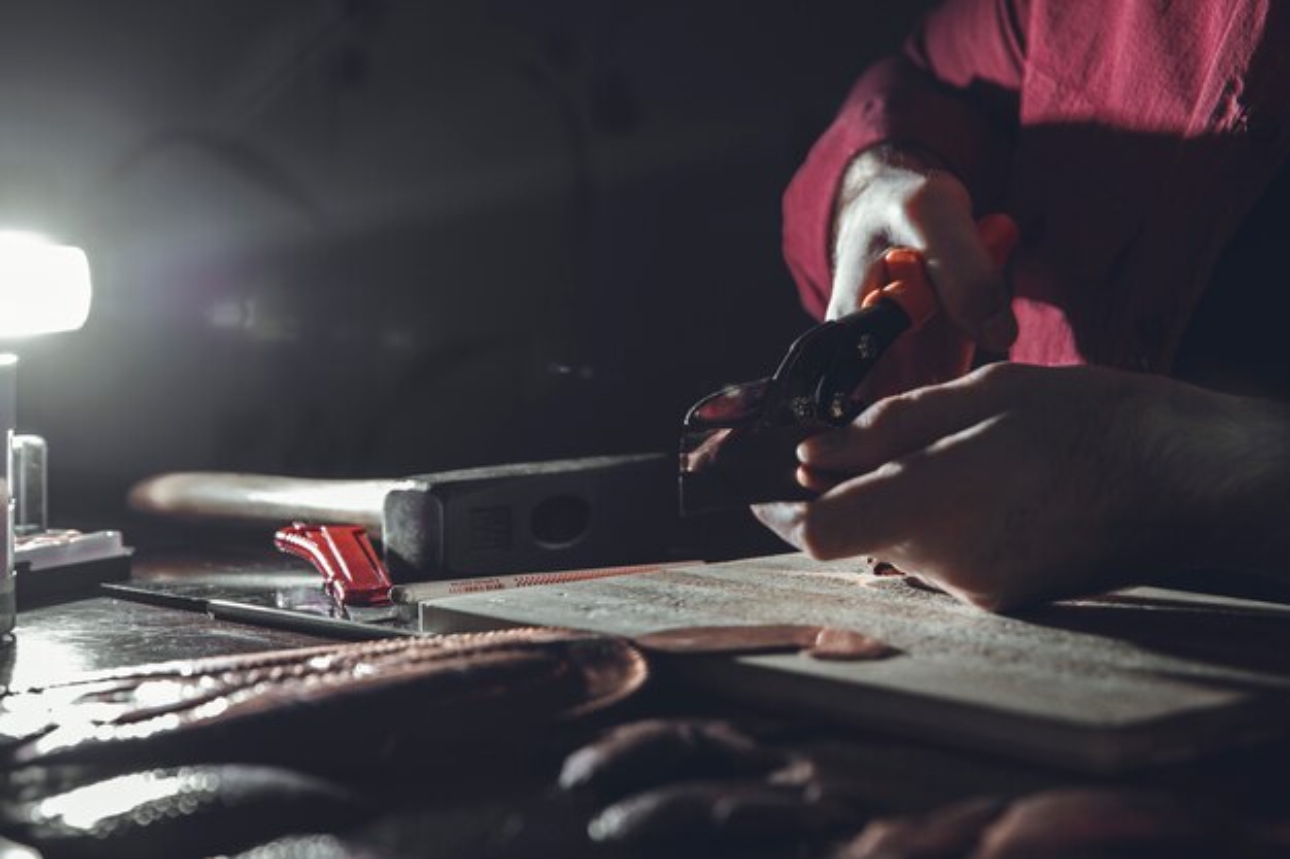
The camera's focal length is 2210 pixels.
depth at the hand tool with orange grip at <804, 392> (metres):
0.832
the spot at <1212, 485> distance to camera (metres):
0.768
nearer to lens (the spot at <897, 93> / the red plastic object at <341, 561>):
red plastic object at <341, 561>
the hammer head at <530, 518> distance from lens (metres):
1.018
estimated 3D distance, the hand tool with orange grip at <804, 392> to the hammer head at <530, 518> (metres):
0.224
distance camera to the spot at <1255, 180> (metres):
0.961
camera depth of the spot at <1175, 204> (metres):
0.998
